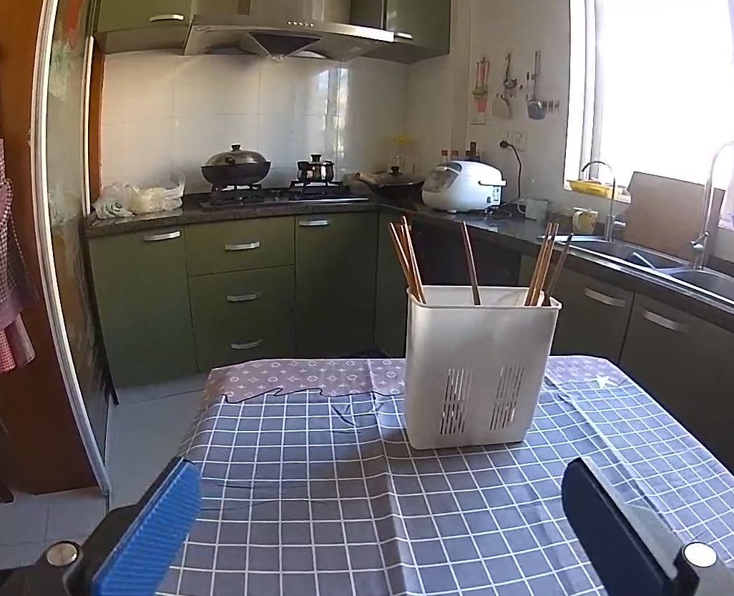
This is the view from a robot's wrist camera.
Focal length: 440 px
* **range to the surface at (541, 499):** 35 centimetres.
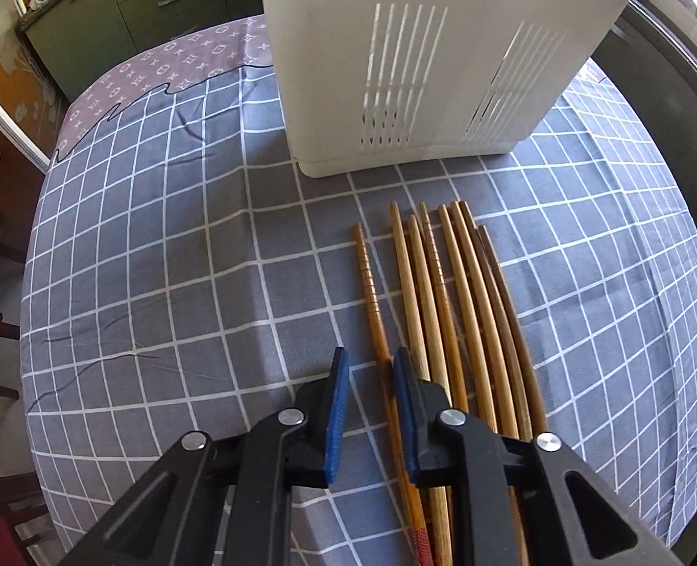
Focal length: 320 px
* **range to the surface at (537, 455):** 6 centimetres.
